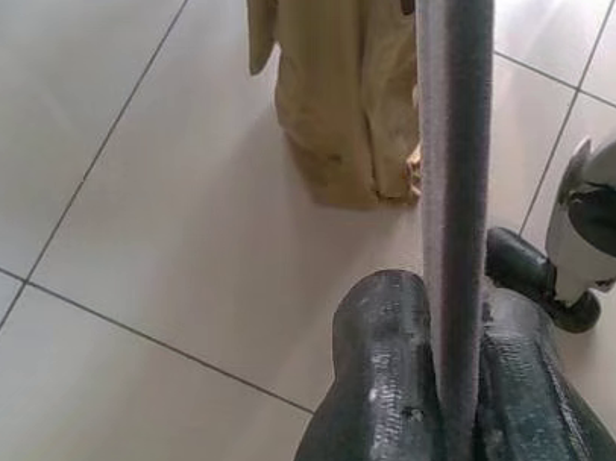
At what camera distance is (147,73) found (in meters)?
0.887

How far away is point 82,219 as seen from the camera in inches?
33.45

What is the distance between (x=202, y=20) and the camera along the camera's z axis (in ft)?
2.958

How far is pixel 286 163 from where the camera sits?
33.68 inches

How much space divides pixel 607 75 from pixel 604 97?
0.037m

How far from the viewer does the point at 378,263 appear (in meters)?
0.822

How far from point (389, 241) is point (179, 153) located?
0.312 metres

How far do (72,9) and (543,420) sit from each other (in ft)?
3.201

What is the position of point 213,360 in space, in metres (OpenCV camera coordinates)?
(-0.123, 0.171, 0.812)

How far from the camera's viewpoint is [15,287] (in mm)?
820

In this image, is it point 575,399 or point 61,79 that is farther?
point 61,79

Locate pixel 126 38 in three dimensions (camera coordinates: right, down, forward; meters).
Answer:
(-0.251, -0.268, 0.892)

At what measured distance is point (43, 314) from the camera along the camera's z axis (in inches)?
32.14

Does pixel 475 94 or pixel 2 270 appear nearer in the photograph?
pixel 475 94

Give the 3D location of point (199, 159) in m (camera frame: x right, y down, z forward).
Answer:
(-0.147, -0.096, 0.863)

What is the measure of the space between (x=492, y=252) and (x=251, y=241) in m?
0.325

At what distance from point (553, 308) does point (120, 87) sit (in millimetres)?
655

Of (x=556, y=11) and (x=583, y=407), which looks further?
(x=556, y=11)

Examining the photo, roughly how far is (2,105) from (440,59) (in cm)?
94.8

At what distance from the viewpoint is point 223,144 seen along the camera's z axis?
0.865 m

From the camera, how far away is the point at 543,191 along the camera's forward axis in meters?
0.831
